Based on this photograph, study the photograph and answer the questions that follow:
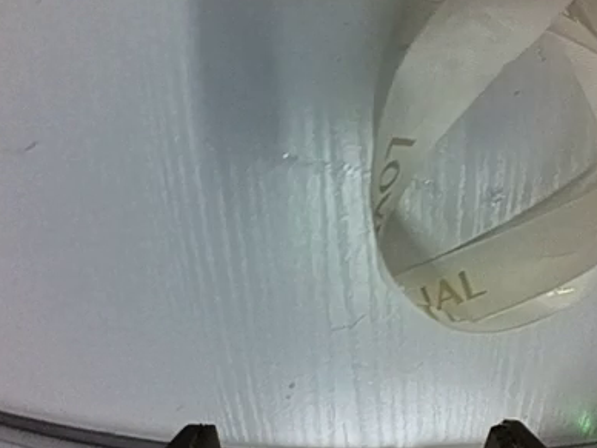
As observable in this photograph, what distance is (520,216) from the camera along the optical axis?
154 mm

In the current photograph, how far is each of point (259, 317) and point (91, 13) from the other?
116mm

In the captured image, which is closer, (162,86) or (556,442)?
(162,86)

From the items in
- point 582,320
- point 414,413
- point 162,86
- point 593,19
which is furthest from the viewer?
point 414,413

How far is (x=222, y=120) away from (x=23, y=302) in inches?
4.89

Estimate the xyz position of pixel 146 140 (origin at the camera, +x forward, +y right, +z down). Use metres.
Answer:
(0.158, -0.047, -0.025)

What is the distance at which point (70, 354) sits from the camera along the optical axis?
0.21 metres

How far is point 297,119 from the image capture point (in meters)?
0.15

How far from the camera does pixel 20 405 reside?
24.3cm

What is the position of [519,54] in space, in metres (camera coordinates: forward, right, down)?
(0.119, 0.055, -0.042)

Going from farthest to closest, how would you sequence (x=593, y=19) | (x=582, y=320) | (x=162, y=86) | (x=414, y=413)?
(x=414, y=413)
(x=582, y=320)
(x=162, y=86)
(x=593, y=19)

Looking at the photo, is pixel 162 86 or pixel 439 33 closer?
pixel 439 33

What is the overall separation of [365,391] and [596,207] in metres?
0.11

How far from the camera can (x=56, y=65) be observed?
0.488 ft

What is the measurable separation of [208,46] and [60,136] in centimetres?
6.0

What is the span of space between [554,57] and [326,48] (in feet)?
0.21

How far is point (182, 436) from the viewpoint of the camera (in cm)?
9.1

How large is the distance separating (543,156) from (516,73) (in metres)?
0.03

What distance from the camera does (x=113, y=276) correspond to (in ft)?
0.61

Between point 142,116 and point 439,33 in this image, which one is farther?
point 142,116

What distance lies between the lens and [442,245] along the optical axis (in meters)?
0.16

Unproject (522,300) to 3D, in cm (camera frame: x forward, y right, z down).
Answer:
(15.5, 6.9, 2.5)

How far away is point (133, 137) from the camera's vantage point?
0.518ft
